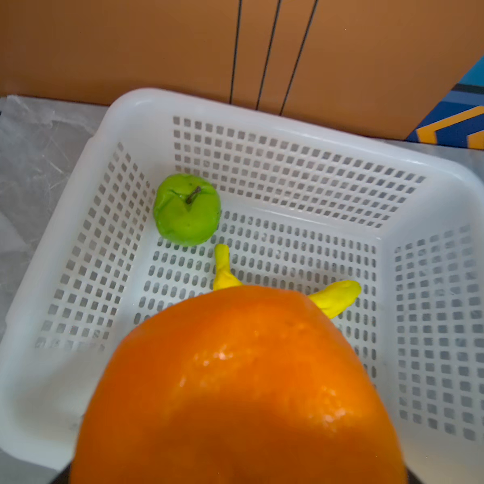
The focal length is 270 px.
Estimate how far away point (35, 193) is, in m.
0.311
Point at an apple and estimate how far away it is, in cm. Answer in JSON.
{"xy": [186, 210], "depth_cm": 25.0}
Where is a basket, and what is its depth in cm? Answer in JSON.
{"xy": [276, 126], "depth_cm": 24.7}
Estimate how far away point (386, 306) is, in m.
0.300
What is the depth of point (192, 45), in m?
0.308
